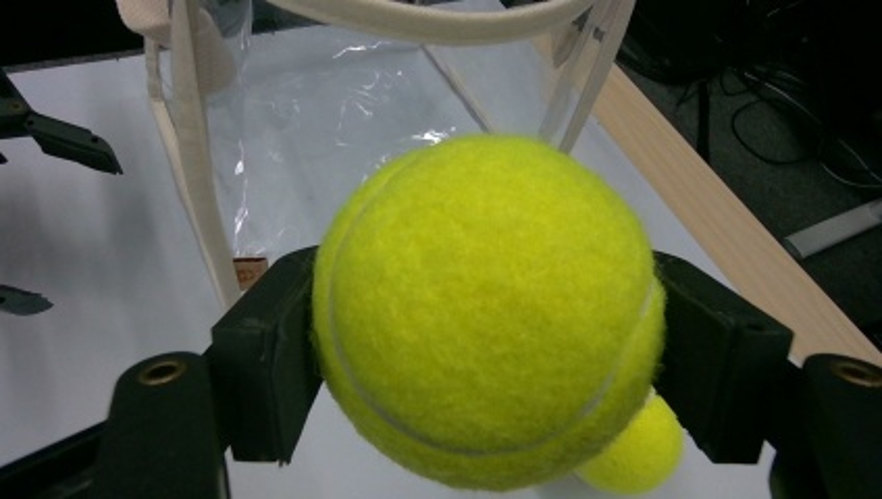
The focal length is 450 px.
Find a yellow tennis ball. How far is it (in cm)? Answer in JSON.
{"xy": [489, 312], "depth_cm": 6.5}
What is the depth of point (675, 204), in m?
0.407
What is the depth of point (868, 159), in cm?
144.3
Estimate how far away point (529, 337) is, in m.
0.065
